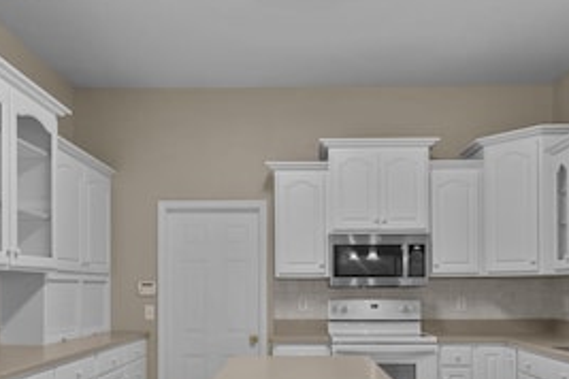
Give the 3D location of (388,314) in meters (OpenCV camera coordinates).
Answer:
(0.82, 0.99, 4.41)

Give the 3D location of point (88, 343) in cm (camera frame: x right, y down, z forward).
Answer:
(-130, 104, 374)

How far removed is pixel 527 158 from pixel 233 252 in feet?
7.85

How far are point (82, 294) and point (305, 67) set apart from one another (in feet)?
7.86

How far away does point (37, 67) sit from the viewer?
4.45 meters

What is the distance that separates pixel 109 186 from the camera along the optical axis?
487 cm

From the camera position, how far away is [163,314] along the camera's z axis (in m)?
4.75

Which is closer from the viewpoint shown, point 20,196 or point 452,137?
point 20,196

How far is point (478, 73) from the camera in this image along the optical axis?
15.6 ft

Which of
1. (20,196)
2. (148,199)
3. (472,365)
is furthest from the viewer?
(148,199)

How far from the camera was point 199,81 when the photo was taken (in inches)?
194

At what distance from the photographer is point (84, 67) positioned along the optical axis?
4.64 metres

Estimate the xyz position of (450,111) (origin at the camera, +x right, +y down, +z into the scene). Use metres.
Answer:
(1.40, -0.61, 5.00)

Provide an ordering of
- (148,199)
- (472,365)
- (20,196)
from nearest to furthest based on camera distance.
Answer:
(20,196) → (472,365) → (148,199)

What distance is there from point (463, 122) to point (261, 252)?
6.63 ft

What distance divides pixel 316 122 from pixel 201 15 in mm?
1509

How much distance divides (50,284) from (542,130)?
11.6 ft

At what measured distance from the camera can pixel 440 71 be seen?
4.71m

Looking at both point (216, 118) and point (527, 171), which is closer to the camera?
point (527, 171)

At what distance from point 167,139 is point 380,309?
7.46ft

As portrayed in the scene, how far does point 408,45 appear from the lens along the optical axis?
424 cm

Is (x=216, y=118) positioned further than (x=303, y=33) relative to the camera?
Yes

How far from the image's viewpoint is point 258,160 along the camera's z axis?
16.3ft
